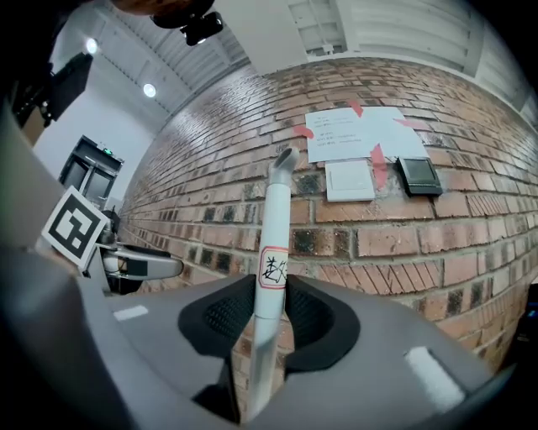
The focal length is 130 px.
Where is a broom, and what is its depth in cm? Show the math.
Pixel: (274, 209)
Edge pixels: (255, 281), (285, 284)
Apparent size = √((285 - 255)² + (284 - 281)²) = 30 px
Real size ≈ 2.4 cm
Depth = focal length · real size / apparent size = 130 · 2.4 / 30 = 10.4 cm
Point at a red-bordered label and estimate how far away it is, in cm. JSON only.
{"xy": [272, 269], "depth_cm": 9.6}
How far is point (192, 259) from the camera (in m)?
0.33
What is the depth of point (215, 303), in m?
0.06
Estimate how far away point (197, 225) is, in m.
0.37
